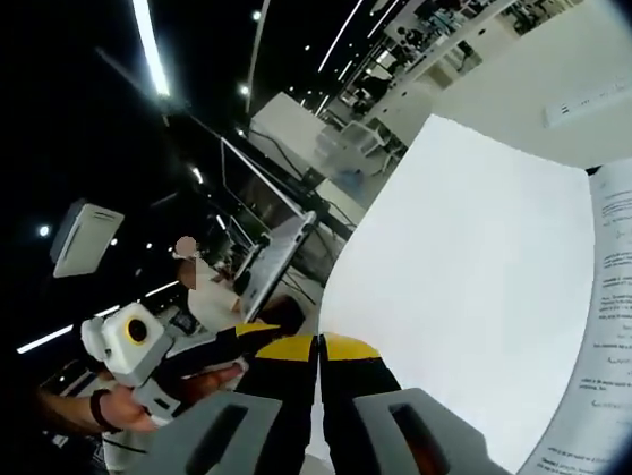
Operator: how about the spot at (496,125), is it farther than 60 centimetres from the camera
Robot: no
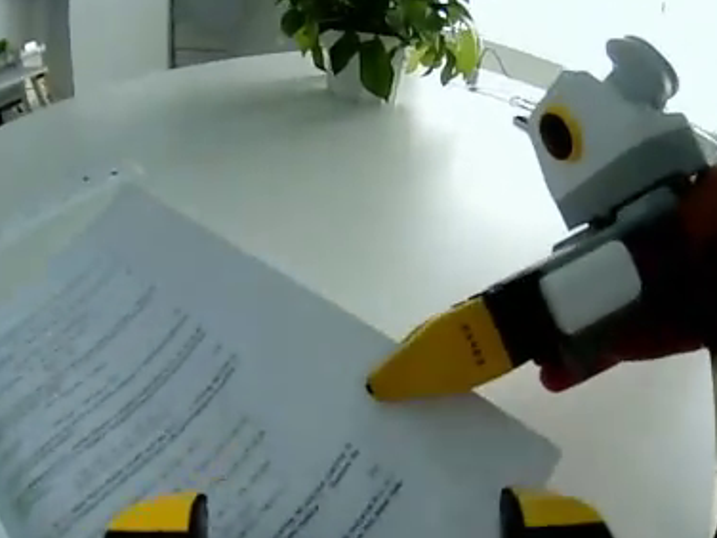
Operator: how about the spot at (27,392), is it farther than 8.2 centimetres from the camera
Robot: yes
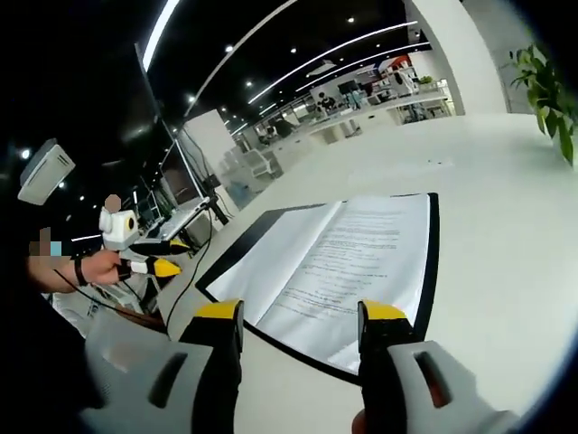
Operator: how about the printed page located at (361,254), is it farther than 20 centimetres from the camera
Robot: yes
